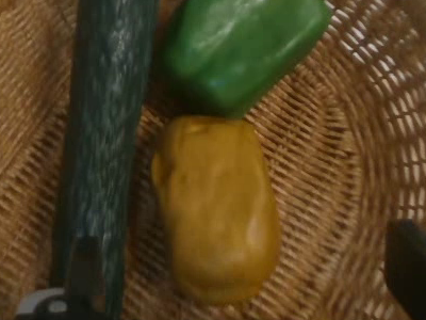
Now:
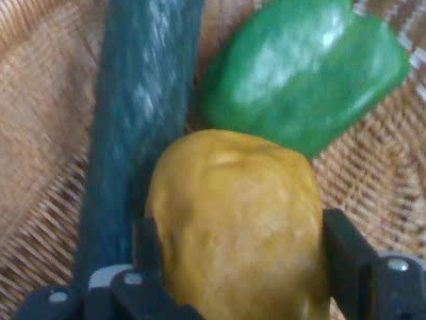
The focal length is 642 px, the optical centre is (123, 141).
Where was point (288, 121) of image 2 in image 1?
[234, 62]
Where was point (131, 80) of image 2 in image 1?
[106, 27]
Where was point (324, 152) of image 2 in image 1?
[266, 97]
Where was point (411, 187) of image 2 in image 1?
[340, 122]
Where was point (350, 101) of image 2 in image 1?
[283, 44]
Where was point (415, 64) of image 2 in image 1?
[337, 20]
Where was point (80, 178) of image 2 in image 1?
[59, 127]
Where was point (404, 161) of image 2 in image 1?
[333, 102]
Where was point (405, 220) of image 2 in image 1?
[335, 148]
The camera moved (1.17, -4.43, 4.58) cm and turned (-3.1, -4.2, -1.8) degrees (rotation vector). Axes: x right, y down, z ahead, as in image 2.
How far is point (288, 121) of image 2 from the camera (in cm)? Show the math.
In image 1: (234, 62)
Lens distortion: small
Corrected for the turn = (234, 62) rotated by (3.1, 4.2, 1.8) degrees = (287, 29)
Parallax in y = 29 - 121 = -92 px
Pixels from centre = 29 - 141 = -112 px
Depth = (focal length · move down - pixels from centre · move ahead) / parallax = (642 · (-4.43) - (-112) · 4.58) / (-92) = (-2844.06 - (-512.96)) / (-92) = -2331.1 / (-92) = 25.3 cm
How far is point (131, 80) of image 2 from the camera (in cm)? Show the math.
In image 1: (106, 27)
Lens distortion: small
Corrected for the turn = (106, 27) rotated by (3.1, 4.2, 1.8) degrees = (157, -9)
Parallax in y = -9 - 80 = -89 px
Pixels from centre = -9 - 141 = -150 px
Depth = (focal length · move down - pixels from centre · move ahead) / parallax = (642 · (-4.43) - (-150) · 4.58) / (-89) = (-2844.06 - (-687)) / (-89) = -2157.06 / (-89) = 24.2 cm
